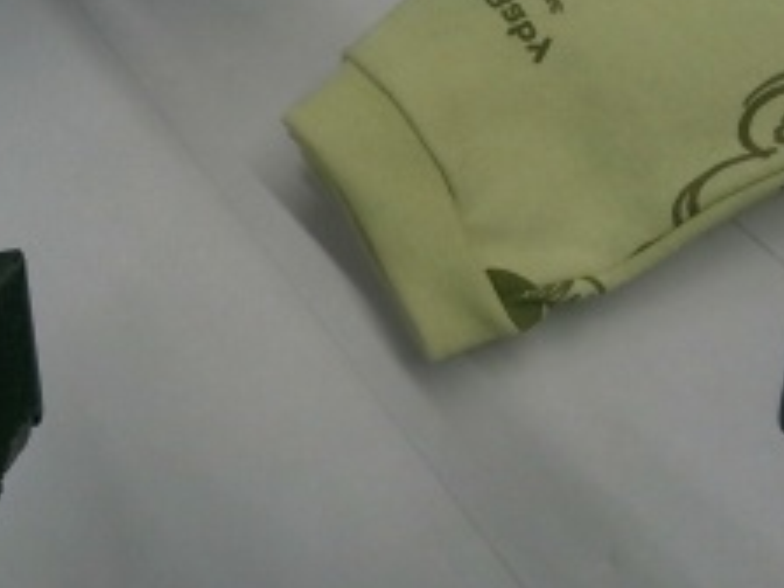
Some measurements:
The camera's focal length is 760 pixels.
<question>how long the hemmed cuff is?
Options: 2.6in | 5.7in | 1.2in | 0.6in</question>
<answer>2.6in</answer>
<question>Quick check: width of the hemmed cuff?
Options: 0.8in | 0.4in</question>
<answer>0.8in</answer>
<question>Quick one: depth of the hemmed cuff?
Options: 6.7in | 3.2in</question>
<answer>6.7in</answer>
